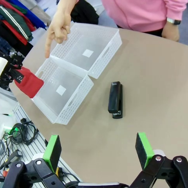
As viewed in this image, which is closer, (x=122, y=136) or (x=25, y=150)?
(x=122, y=136)

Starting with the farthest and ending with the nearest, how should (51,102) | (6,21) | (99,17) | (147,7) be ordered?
1. (99,17)
2. (6,21)
3. (51,102)
4. (147,7)

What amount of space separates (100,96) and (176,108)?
0.869 feet

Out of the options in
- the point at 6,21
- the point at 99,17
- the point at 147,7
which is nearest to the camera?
the point at 147,7

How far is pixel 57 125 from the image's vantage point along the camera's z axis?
1.815 ft

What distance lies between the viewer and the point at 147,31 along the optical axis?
1.958ft

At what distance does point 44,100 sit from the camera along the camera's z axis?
25.60 inches

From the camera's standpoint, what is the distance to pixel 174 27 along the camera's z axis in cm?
50.9

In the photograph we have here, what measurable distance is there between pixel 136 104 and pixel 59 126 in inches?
12.17

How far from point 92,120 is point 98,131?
0.048 m

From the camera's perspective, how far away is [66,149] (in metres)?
0.489

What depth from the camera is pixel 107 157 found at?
0.409 m

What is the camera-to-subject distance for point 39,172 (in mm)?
81

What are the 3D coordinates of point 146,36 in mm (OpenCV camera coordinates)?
(215, -236, 524)

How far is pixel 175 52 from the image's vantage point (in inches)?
17.21

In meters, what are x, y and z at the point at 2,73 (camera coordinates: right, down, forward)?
(-0.308, -0.070, 0.407)

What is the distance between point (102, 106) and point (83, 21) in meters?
1.845

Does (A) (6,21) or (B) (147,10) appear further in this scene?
(A) (6,21)

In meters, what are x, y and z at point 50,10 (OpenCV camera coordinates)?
(-1.409, -2.653, 3.852)

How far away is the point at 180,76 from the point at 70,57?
50.2 cm

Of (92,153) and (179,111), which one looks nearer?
(179,111)

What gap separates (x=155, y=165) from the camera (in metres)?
0.082

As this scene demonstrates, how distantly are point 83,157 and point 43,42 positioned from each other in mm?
812
